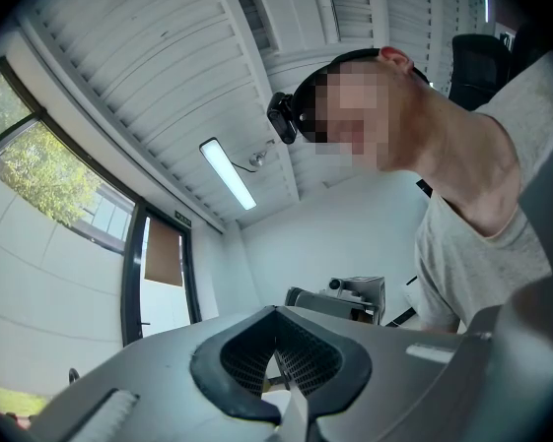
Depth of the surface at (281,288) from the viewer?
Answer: Approximately 208.3 cm.
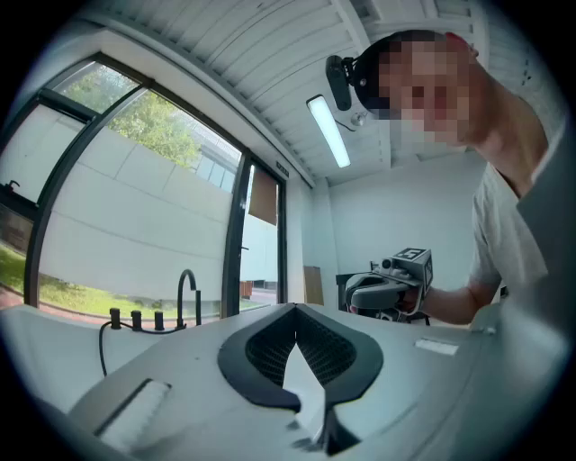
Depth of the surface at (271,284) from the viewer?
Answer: Approximately 164.9 cm.
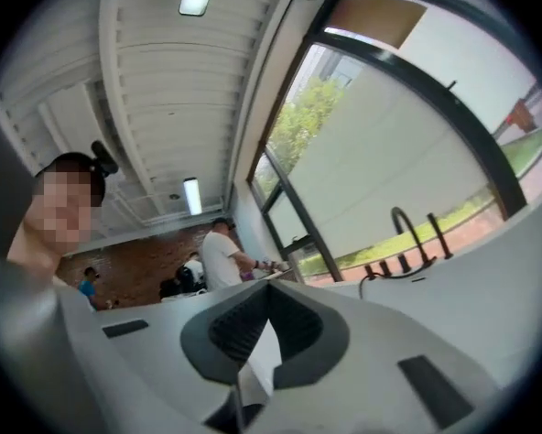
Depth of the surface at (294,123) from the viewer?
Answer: Approximately 140.7 cm.
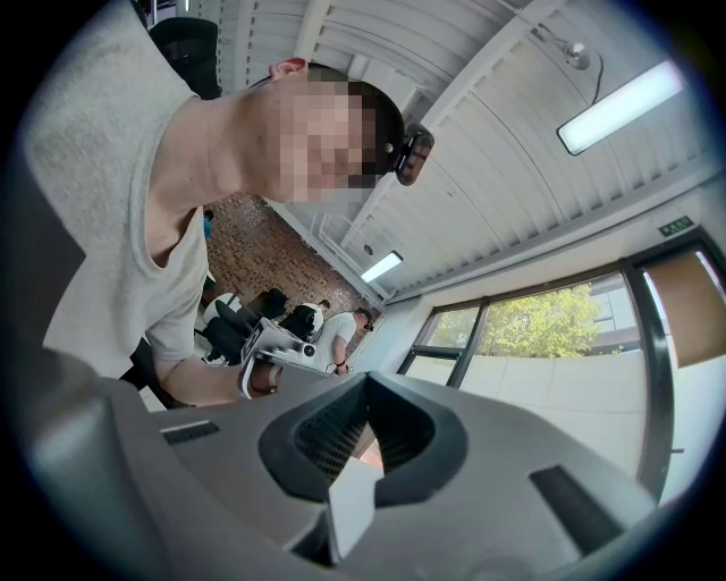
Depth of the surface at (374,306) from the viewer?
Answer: Approximately 376.5 cm.
